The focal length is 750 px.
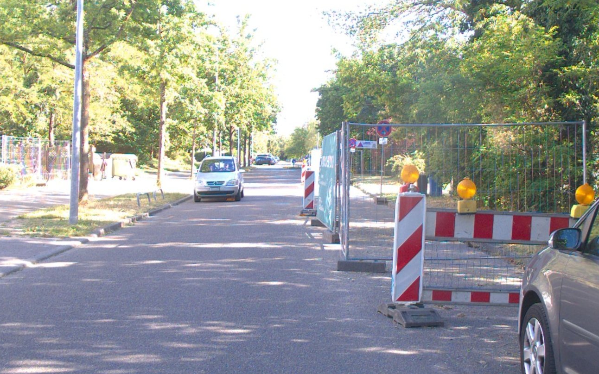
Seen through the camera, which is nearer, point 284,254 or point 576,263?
point 576,263

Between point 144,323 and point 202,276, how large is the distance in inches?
112

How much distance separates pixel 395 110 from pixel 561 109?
11.0m

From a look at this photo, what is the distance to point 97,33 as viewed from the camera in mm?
22983

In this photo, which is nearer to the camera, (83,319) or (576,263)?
(576,263)

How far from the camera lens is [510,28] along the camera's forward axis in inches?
682

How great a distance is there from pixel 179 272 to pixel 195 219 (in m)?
9.21

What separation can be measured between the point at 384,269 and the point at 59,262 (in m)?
4.92

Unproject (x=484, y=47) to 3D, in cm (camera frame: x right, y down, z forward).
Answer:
(453, -326, 1812)

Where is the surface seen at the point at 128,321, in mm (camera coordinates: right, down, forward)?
(-1612, 1207, 7165)

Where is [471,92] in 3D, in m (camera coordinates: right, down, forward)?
(3.88, -2.03, 16.72)

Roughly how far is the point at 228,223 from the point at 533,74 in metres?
7.68

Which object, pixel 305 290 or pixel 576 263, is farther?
pixel 305 290

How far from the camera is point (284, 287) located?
8968 millimetres

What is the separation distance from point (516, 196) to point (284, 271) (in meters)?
8.61

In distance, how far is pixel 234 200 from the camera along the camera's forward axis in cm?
2744

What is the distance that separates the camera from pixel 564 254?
456 cm

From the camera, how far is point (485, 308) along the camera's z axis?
25.6 ft

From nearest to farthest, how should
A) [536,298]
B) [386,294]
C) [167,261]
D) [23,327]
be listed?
1. [536,298]
2. [23,327]
3. [386,294]
4. [167,261]

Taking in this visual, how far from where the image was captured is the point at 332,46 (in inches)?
1098

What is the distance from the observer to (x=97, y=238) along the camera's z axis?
14.9 m

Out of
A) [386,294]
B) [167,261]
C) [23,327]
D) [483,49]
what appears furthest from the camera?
[483,49]

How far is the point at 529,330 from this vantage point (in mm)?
5244
